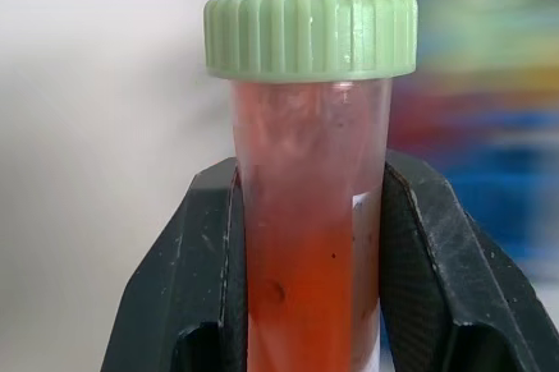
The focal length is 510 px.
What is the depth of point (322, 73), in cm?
7.1
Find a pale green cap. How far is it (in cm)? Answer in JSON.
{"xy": [271, 37], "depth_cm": 7.1}
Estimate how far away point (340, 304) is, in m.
0.080
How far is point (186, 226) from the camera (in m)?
0.072
